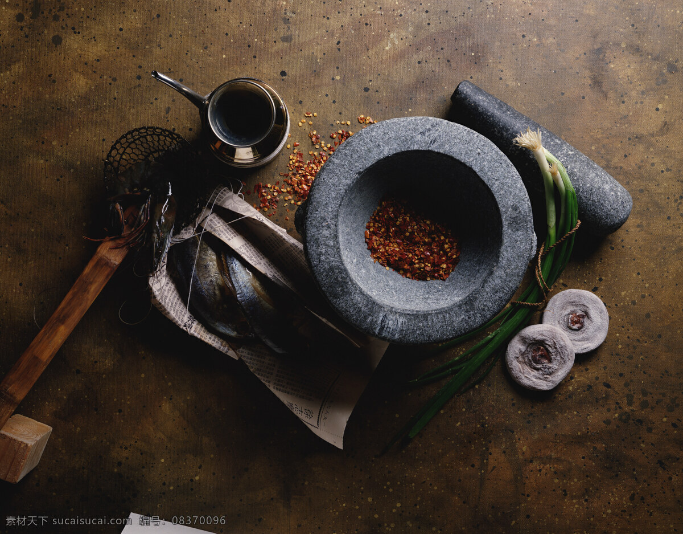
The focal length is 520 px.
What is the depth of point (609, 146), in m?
0.470
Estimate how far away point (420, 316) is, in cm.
36.0
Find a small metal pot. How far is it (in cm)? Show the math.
Position in the image: (240, 119)
Endpoints: (153, 70), (283, 146)
Span in the image = sqrt((283 - 153)^2 + (146 - 70)^2) = 151 px
Physical span: about 12.5 cm
Distance from the camera = focal length * physical span / span in the image = 520 * 12.5 / 151 = 43.0 cm
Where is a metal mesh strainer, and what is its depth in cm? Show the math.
Position in the image: (153, 181)
Endpoints: (136, 247), (165, 129)
Span in the image = sqrt((165 - 136)^2 + (247 - 129)^2) = 122 px
Physical span: about 10.0 cm
Distance from the camera = focal length * physical span / span in the image = 520 * 10.0 / 122 = 42.6 cm
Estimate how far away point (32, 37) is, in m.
0.470
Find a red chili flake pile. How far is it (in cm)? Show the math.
Position in the image: (303, 167)
Endpoints: (262, 210), (359, 115)
Span in the image = sqrt((359 - 262)^2 + (210 - 115)^2) = 136 px
Physical span: about 12.2 cm
Distance from the camera = focal length * physical span / span in the image = 520 * 12.2 / 136 = 46.6 cm
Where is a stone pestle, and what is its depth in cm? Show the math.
Position in the image: (579, 167)
Endpoints: (453, 92), (622, 223)
Span in the image = sqrt((622 - 453)^2 + (223 - 92)^2) = 214 px
Physical span: about 18.0 cm
Distance from the camera = focal length * physical span / span in the image = 520 * 18.0 / 214 = 43.7 cm
